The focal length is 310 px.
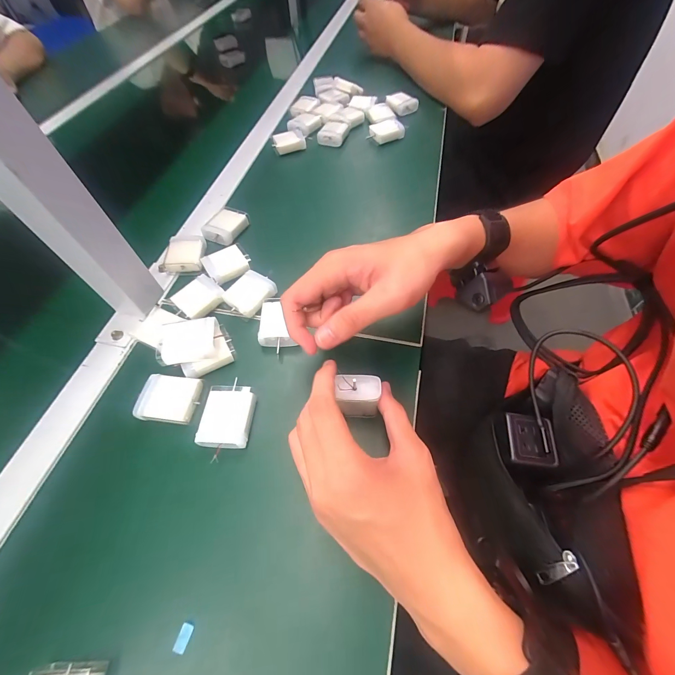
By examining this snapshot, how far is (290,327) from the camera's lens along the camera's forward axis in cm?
23.6

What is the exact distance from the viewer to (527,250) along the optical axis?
338 millimetres

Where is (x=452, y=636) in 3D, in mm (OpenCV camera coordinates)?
(64, 167, 173)

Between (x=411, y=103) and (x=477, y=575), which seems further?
(x=411, y=103)

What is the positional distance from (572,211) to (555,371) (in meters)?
0.170

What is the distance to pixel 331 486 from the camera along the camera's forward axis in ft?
0.592

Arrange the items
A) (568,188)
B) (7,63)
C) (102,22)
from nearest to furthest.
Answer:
(568,188), (7,63), (102,22)

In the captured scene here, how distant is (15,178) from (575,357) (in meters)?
0.604

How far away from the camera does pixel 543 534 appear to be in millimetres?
294

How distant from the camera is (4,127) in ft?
0.662

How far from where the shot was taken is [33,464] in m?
0.268

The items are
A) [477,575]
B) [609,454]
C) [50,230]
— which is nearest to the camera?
[477,575]

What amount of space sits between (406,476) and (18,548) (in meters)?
0.302

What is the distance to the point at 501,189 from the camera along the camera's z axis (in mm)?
742

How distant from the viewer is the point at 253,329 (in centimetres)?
33.4

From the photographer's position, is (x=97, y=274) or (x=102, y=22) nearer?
(x=97, y=274)

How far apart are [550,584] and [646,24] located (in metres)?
0.877

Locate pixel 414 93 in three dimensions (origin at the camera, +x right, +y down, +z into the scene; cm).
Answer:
(14.2, -45.1, 57.1)

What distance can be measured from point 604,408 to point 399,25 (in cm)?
78.5

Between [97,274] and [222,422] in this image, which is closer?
[222,422]

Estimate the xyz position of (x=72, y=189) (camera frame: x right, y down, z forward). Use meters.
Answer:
(-0.212, -0.118, 0.247)

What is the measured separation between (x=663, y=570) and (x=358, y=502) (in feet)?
0.733

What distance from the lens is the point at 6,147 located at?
0.204 m
